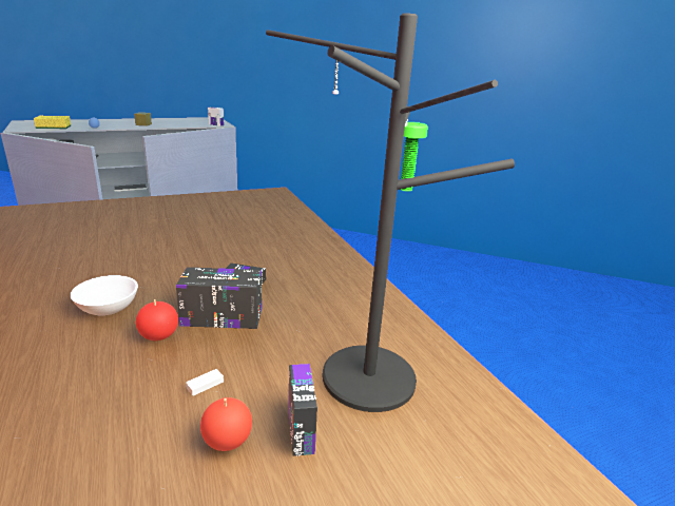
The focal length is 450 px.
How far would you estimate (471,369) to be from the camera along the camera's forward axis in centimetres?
70.4

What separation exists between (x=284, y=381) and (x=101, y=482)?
25.1 centimetres

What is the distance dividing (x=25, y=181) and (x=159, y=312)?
1.483 m

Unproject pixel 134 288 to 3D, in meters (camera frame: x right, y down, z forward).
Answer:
(-0.364, 0.064, 0.808)

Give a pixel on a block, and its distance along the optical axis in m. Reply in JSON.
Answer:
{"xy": [205, 382], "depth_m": 0.623}

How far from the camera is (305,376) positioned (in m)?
0.554

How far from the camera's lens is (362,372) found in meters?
0.660

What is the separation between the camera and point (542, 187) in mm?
2662

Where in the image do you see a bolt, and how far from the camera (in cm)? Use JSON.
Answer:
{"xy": [411, 149], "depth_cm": 63.6}

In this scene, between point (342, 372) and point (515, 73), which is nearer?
point (342, 372)

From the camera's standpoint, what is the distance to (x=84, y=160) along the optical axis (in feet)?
5.321

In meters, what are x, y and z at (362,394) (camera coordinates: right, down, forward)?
(0.034, 0.193, 0.618)

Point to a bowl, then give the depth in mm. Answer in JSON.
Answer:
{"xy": [104, 294], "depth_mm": 819}

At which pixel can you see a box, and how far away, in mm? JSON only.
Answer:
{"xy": [219, 297], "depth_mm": 739}

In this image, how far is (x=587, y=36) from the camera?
2325mm

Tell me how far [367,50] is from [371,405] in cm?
43.7

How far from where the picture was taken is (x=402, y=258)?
2.783 metres

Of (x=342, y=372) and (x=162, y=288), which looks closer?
(x=342, y=372)

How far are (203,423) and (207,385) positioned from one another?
107 millimetres

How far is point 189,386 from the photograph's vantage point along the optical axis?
615 mm

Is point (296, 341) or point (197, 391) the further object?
point (296, 341)
